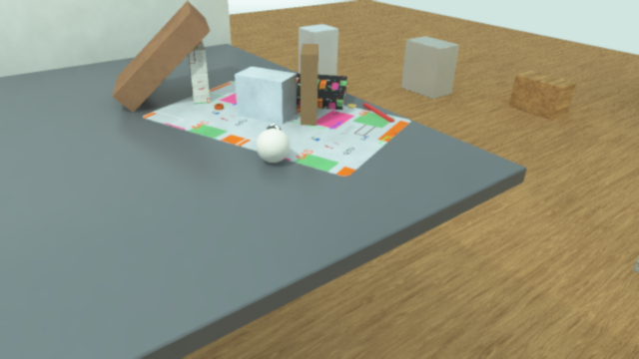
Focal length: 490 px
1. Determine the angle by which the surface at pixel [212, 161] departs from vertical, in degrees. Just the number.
90
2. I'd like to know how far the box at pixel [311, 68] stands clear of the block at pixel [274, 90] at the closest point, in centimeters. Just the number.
0.9
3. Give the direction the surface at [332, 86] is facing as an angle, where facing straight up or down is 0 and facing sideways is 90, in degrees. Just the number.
20
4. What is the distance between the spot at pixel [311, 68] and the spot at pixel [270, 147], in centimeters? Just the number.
19.4
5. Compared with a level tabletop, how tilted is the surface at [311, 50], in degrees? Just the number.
1
